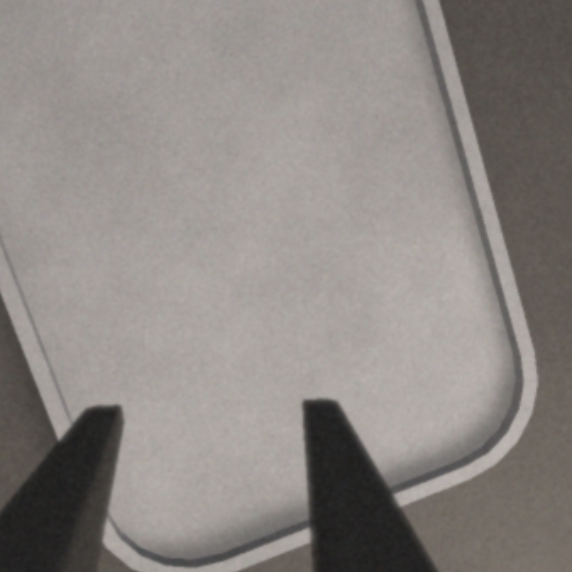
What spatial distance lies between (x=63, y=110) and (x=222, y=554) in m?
0.179

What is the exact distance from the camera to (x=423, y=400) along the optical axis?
0.991ft

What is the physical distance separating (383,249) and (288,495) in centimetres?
10.4

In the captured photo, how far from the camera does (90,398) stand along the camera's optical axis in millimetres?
277

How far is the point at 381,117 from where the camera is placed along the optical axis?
0.287 m

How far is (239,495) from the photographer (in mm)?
292

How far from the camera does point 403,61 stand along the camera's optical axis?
0.286 m

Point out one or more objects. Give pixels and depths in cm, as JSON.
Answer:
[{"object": "tray", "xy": [209, 154], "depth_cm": 27.6}]

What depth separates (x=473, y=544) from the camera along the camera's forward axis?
316 mm

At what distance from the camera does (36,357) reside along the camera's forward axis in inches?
10.44

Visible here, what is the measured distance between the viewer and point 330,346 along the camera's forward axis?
29.2cm

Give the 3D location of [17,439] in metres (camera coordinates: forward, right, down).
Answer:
(0.277, -0.101, 0.058)

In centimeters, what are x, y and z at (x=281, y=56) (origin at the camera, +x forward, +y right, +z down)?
(27.8, -0.2, -8.5)
